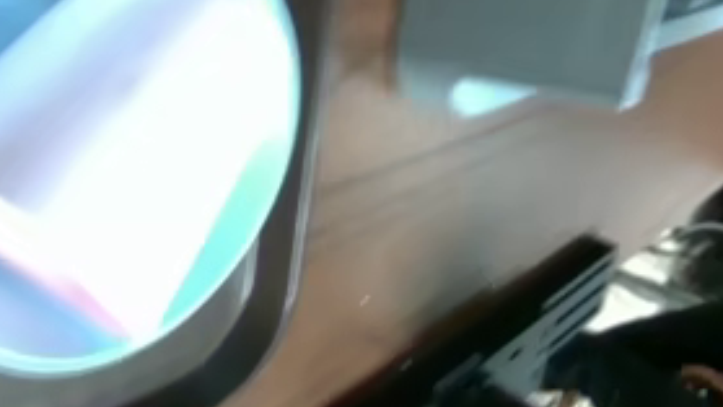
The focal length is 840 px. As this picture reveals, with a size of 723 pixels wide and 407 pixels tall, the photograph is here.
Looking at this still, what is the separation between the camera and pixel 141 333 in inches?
8.81

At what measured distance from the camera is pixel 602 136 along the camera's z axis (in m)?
0.572

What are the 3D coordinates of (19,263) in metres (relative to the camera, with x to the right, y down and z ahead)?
(-0.083, 0.014, 0.194)

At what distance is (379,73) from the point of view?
360mm

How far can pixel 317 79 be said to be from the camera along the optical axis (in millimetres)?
315

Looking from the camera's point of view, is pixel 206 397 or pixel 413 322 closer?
pixel 206 397

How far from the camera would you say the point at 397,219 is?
0.416 metres

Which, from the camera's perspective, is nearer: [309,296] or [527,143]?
[309,296]

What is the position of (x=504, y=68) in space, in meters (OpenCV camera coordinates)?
(0.052, -0.051, 0.330)

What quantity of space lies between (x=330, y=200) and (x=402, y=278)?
0.307 feet

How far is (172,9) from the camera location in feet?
0.694

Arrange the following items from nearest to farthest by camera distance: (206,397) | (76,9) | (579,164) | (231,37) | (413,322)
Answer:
(76,9) → (231,37) → (206,397) → (413,322) → (579,164)

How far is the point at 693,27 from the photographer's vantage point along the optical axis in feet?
1.713

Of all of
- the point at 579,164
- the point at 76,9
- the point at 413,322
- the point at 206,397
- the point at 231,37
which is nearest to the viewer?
the point at 76,9

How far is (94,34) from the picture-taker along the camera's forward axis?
0.655ft

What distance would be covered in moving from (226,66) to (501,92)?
0.173 meters

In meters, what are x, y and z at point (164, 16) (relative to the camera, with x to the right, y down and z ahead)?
(-0.050, -0.047, 0.210)

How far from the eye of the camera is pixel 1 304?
19.2 centimetres

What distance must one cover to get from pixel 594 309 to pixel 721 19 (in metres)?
0.214

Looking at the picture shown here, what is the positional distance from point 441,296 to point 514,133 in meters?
0.099

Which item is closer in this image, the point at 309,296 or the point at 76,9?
the point at 76,9

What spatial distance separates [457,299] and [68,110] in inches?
13.39
